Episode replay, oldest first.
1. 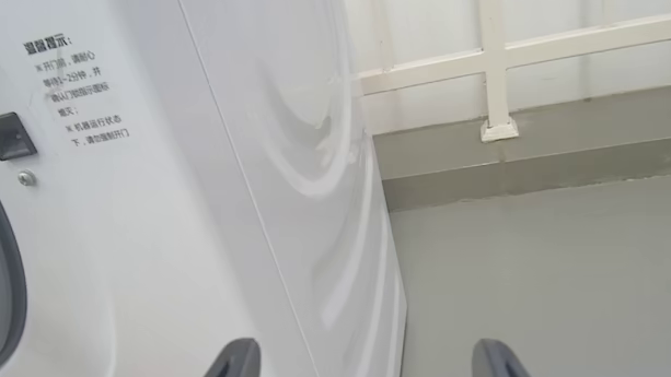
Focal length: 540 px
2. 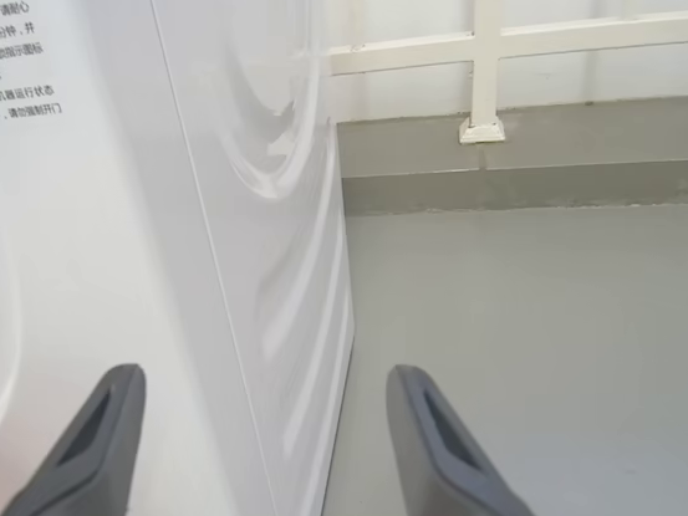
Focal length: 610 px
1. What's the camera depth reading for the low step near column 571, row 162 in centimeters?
92.2 cm
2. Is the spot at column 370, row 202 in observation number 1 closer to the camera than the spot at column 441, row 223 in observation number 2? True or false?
True
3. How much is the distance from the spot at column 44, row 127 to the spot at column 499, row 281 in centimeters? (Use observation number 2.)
71.2 cm
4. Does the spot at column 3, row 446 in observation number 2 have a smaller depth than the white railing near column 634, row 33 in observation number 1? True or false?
True
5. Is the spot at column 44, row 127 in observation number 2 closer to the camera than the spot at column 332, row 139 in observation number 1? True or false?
True
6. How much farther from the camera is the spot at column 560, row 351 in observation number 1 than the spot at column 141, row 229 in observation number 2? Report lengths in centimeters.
40.9 cm
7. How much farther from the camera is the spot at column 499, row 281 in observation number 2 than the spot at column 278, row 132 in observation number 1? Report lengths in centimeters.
49.4 cm
